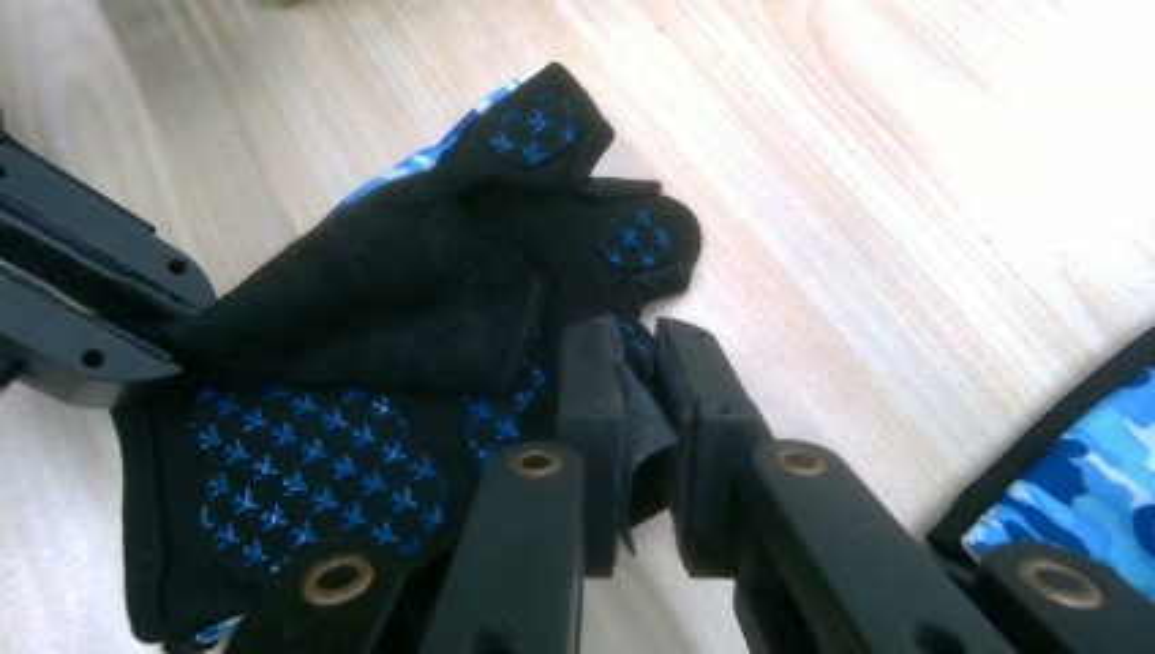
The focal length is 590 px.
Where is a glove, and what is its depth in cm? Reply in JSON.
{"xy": [371, 361], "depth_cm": 11.4}
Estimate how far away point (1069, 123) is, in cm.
15.2
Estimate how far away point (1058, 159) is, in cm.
14.7
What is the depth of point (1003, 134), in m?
0.150
